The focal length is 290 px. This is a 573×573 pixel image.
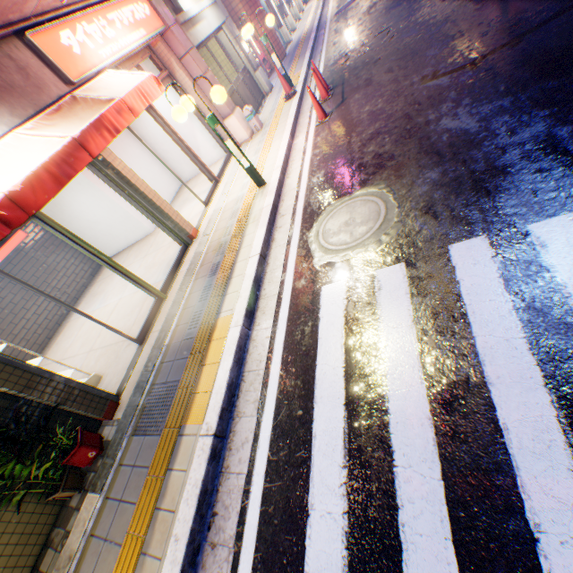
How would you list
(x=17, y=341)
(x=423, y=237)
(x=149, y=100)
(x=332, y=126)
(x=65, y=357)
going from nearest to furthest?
(x=423, y=237) → (x=149, y=100) → (x=332, y=126) → (x=65, y=357) → (x=17, y=341)

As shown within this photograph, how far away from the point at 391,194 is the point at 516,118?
1.65 m

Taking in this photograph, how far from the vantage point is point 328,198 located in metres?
4.97

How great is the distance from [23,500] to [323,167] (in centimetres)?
681

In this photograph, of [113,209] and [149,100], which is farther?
[113,209]

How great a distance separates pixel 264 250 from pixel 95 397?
339 cm

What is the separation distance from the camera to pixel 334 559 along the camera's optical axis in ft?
6.86

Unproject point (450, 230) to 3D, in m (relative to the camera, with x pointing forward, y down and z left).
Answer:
(3.16, -0.62, -1.81)

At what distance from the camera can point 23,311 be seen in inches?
330

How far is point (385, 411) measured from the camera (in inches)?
97.3

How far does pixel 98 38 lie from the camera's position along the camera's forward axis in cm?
543

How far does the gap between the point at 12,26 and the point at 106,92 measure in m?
1.25

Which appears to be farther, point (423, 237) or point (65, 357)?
point (65, 357)

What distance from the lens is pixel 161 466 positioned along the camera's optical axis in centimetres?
327

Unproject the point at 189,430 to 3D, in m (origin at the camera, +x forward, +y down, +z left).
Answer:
(3.36, 1.69, 1.14)

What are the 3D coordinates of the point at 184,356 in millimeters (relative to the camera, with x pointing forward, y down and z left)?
(4281, 1050, 1519)

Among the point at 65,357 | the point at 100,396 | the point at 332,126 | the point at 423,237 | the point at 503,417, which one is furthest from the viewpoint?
the point at 65,357

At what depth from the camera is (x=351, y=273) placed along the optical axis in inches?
143

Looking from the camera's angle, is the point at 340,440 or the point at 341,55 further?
the point at 341,55

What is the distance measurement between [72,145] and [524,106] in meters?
5.83

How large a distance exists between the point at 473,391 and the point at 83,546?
4426mm

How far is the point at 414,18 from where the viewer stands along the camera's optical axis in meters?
7.76

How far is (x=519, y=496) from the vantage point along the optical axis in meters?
1.76
